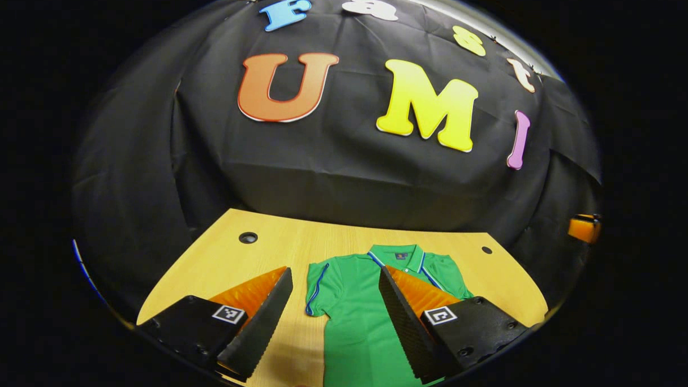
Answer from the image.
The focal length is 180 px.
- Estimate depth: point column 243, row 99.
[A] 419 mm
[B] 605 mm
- A
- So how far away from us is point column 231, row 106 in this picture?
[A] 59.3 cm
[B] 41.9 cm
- B
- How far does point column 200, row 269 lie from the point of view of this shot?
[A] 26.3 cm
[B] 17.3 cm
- A
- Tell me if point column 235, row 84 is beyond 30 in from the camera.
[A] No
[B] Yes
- A
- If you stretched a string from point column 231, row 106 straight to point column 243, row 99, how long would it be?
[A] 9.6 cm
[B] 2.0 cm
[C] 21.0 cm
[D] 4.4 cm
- D
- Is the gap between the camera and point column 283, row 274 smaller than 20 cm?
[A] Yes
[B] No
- A
